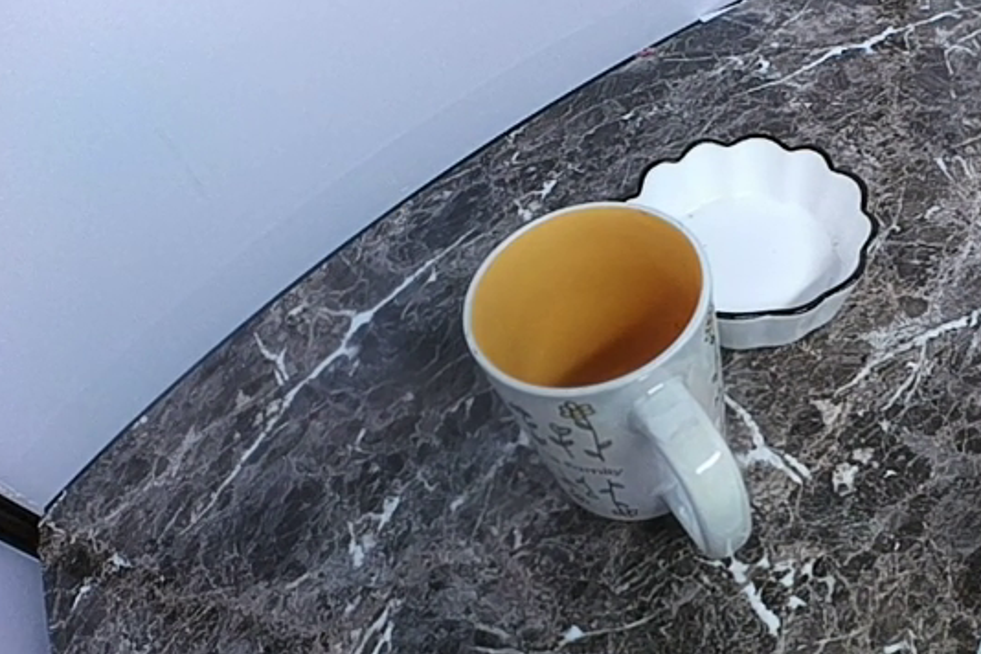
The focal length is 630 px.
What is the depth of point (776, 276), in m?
0.33
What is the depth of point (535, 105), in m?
0.51
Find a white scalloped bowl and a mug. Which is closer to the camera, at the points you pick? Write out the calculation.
White scalloped bowl: pixel (783, 226), depth ~ 34.1 cm
Mug: pixel (586, 309), depth ~ 26.4 cm
Comparison: 26.4 < 34.1
Closer: mug
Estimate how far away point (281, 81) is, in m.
0.39
